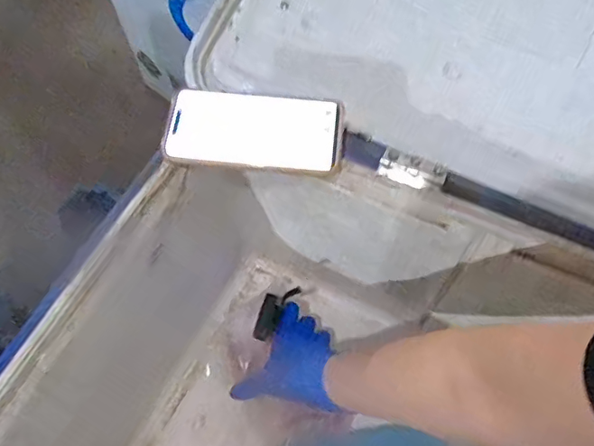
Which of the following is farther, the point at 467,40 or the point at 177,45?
the point at 177,45

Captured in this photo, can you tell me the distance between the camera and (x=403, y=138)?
0.591 metres

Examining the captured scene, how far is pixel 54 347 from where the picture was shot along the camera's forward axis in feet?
1.439

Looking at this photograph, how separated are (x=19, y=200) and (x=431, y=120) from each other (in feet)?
4.757

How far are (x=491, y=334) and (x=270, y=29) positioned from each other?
0.461 meters

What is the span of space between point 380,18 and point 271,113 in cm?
23.0

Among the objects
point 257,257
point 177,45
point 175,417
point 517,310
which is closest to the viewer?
point 517,310

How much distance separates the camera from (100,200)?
49.71 inches

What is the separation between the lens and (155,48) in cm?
136.8

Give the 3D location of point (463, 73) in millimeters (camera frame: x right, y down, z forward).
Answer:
(192, -173, 609)

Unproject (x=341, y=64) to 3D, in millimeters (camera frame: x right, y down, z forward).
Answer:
(53, -190, 631)

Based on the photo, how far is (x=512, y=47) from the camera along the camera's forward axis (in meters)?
0.613

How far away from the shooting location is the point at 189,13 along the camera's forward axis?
1.135m

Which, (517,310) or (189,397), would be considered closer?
(517,310)

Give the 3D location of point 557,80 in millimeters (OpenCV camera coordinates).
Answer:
(295, -161, 598)

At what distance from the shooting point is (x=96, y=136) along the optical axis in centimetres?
173.2

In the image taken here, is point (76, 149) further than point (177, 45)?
Yes

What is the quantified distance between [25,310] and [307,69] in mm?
861

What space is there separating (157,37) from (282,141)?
967 mm

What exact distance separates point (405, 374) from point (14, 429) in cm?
31.8

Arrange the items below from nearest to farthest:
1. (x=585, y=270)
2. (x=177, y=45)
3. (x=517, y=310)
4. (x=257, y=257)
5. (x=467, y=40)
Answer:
(x=585, y=270) < (x=517, y=310) < (x=467, y=40) < (x=257, y=257) < (x=177, y=45)

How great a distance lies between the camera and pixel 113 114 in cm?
173.8

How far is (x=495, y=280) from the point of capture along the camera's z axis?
0.528m
